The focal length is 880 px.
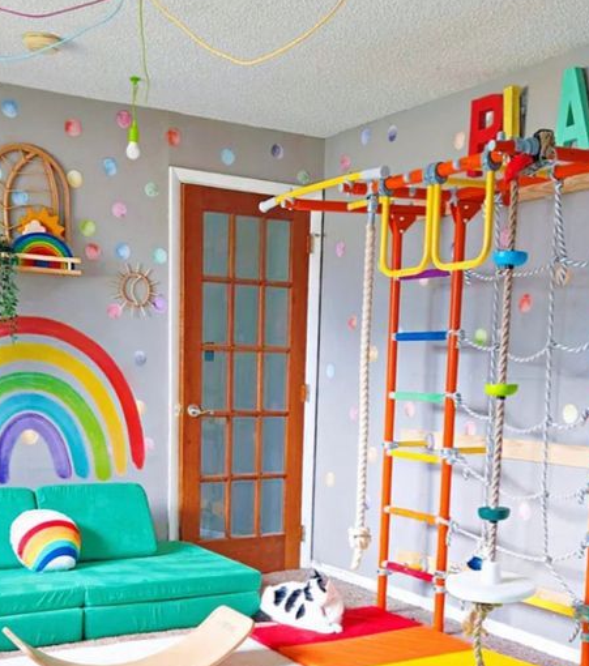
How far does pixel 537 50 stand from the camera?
3088 mm

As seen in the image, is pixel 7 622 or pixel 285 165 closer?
pixel 7 622

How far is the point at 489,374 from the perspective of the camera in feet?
11.2

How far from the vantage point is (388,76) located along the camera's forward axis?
11.5ft

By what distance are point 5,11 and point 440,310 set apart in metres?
1.98

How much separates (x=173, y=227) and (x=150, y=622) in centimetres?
176

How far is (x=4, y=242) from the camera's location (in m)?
3.57

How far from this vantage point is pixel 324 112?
402 cm

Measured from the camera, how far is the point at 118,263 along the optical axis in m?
3.92

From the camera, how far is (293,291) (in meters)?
4.38

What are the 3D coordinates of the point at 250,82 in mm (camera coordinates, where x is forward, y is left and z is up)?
(3603, 178, 997)

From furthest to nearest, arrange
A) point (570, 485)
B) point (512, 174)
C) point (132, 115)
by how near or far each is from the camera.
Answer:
1. point (132, 115)
2. point (570, 485)
3. point (512, 174)

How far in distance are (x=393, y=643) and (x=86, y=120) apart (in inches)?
99.0

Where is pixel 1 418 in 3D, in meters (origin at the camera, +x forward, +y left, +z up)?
(3.64, 1.22, -0.36)

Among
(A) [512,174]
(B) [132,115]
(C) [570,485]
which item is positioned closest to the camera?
(A) [512,174]

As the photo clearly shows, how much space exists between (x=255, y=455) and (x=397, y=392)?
111cm

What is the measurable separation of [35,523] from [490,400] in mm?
1822

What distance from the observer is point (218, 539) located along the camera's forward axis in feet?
13.6

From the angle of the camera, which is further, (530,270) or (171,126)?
(171,126)

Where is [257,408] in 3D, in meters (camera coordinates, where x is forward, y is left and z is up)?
(4.28, 0.18, -0.37)

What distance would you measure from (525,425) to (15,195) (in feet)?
7.44

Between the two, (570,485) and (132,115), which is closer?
(570,485)

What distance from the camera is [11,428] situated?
144 inches
